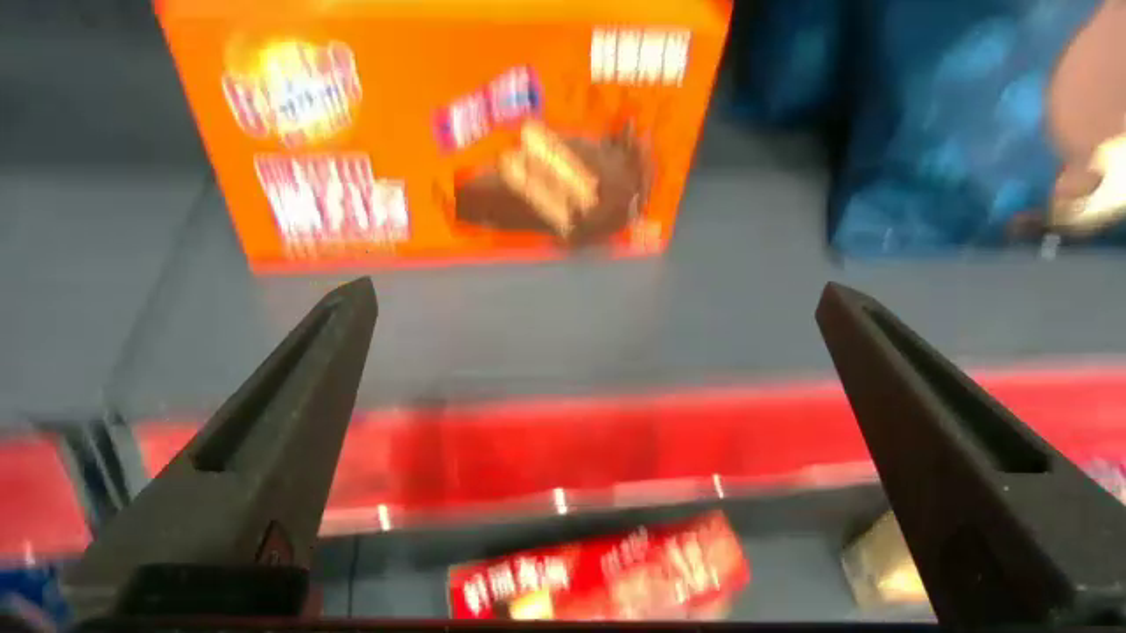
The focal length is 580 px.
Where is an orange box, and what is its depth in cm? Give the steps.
Location: (435, 130)
Edge pixels: (203, 135), (697, 135)
Size in pixels = 697 - 203 = 494 px
Actual size ≈ 17.6 cm
Distance from the camera = focal length · actual size / size in pixels = 580 · 17.6 / 494 = 20.7 cm
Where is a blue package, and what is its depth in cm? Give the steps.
Location: (787, 32)
Edge pixels: (732, 63), (840, 63)
Size in pixels = 840 - 732 = 108 px
Actual size ≈ 6.6 cm
Distance from the camera = focal length · actual size / size in pixels = 580 · 6.6 / 108 = 35.4 cm
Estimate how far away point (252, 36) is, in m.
0.17
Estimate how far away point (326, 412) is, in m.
0.09
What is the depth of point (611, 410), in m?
0.21
